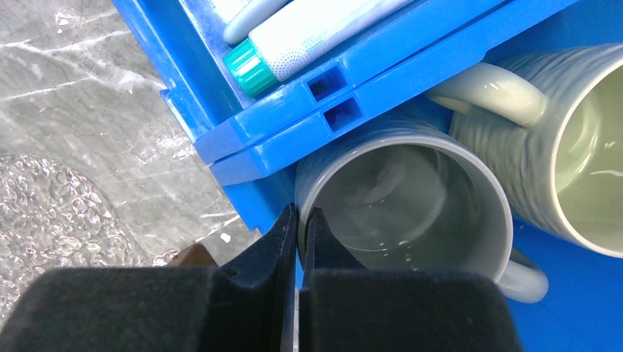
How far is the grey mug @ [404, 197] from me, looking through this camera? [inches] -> Roughly 7.4 in.
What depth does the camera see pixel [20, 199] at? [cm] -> About 21.4 cm from the camera.
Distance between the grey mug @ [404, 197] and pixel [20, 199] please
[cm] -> About 25.4 cm apart.
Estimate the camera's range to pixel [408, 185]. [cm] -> Somewhere near 18.7 cm.
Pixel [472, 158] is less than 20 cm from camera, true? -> yep
